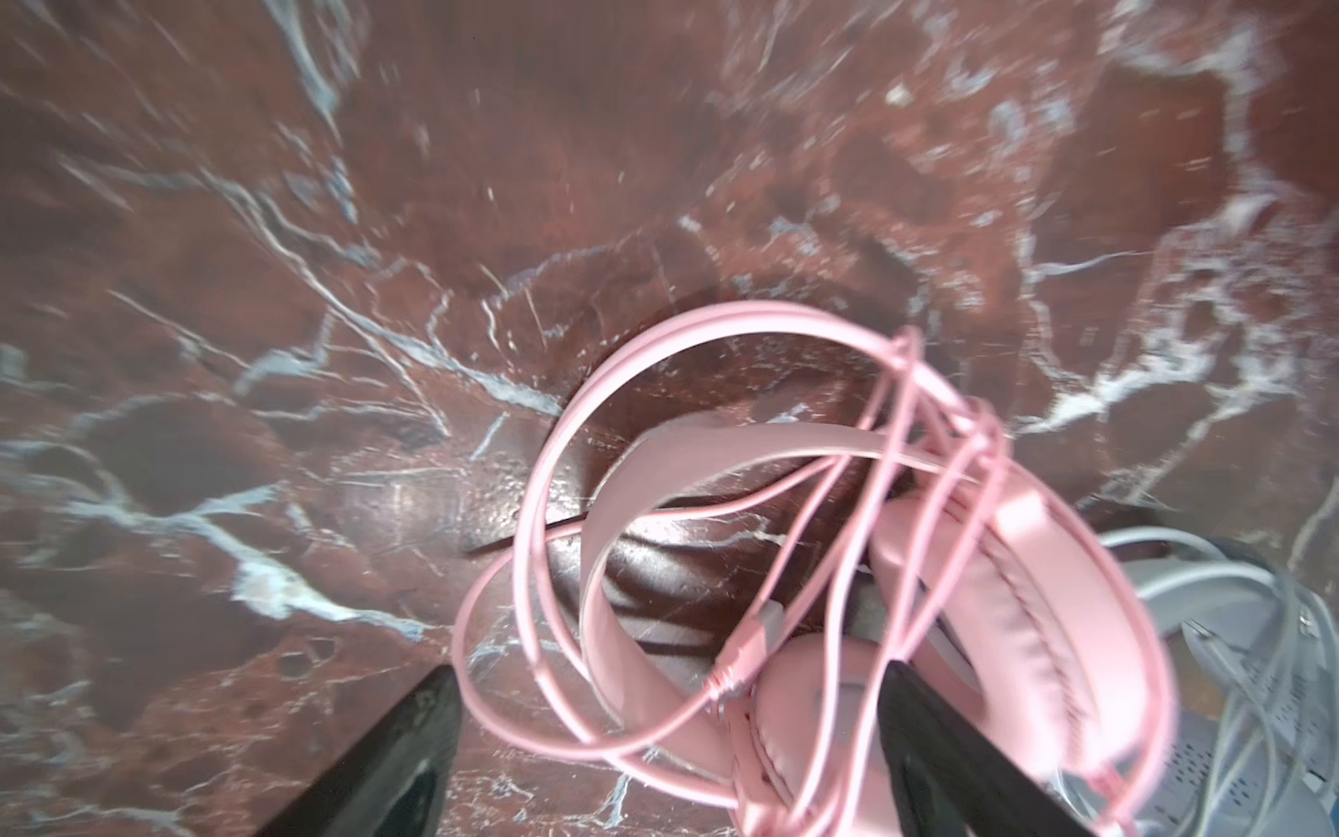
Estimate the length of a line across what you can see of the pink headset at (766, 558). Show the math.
Real size: about 20.7 cm
Opposite edges: (534, 467), (1173, 718)
Size in the image = sqrt((1173 - 534)^2 + (718 - 467)^2) = 687 px
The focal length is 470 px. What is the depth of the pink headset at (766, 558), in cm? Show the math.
Distance from the camera = focal length * real size / size in the image = 470 * 20.7 / 687 = 14.2 cm
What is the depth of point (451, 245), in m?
0.147
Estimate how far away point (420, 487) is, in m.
0.171
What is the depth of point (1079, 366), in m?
0.221
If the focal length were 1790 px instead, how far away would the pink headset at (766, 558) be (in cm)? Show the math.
Distance from the camera = focal length * real size / size in the image = 1790 * 20.7 / 687 = 53.9 cm
